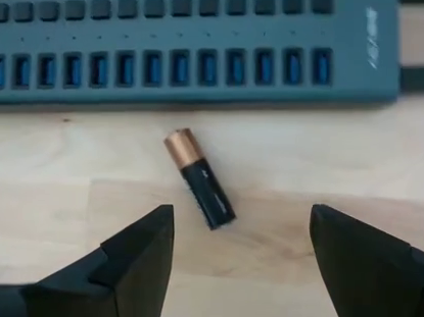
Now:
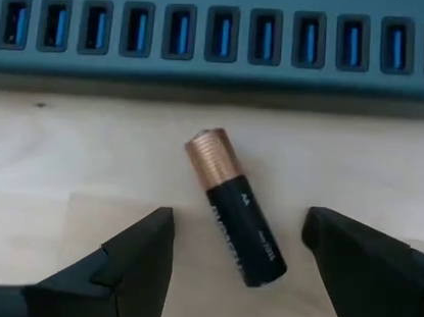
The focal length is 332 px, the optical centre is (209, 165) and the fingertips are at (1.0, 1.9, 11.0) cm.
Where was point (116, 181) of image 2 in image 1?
[122, 169]
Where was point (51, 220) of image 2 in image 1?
[80, 198]
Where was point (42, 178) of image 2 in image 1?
[71, 170]
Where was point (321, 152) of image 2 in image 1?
[257, 139]
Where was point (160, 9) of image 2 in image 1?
[139, 54]
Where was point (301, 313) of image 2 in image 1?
[250, 246]
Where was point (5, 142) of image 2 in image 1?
[45, 147]
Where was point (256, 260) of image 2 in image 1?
[214, 214]
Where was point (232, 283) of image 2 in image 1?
[201, 229]
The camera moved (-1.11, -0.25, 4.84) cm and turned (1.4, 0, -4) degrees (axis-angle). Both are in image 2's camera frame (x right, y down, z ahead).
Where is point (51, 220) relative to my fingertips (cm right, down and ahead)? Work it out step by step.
Same point in image 1: (80, 198)
Lens distortion: small
Without the rotation = (80, 198) rotated by (-1.4, 0, 4) degrees = (77, 197)
Shift in x = 77 − 51 = 26 px
Pixels from centre = 77 − 209 = -132 px
Depth = (focal length × move right − pixels from centre × move ahead) ÷ shift = (332 × (-1.11) − (-132) × 4.84) ÷ 26 = (-368.52 − (-638.88)) ÷ 26 = 270.36 ÷ 26 = 10.4 cm
Right of the camera = (x − centre x) × depth ÷ focal length = (51 − 209) × 10.4 ÷ 332 = -4.9 cm
Down from the camera = (y − centre y) × depth ÷ focal length = (220 − 165) × 10.4 ÷ 332 = 1.7 cm
From the fingertips = (right, down, depth) − fingertips = (-4.9, 1.7, 10.4) − (1.0, 1.9, 11.0) = (-5.9, -0.2, -0.6) cm
Between the fingers? no
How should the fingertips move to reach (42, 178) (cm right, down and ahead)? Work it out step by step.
Same point in image 1: (71, 170)
Lens distortion: small
Without the rotation = (71, 170) rotated by (-1.4, 0, 4) degrees = (71, 168)
Shift in x = 71 − 42 = 29 px
Pixels from centre = 71 − 209 = -138 px
Depth = (focal length × move right − pixels from centre × move ahead) ÷ shift = (332 × (-1.11) − (-138) × 4.84) ÷ 29 = (-368.52 − (-667.92)) ÷ 29 = 299.4 ÷ 29 = 10.3 cm
Right of the camera = (x − centre x) × depth ÷ focal length = (42 − 209) × 10.3 ÷ 332 = -5.2 cm
Down from the camera = (y − centre y) × depth ÷ focal length = (178 − 165) × 10.3 ÷ 332 = 0.4 cm
From the fingertips = (right, down, depth) − fingertips = (-5.2, 0.4, 10.3) − (1.0, 1.9, 11.0) = (-6.2, -1.5, -0.7) cm
Between the fingers? no
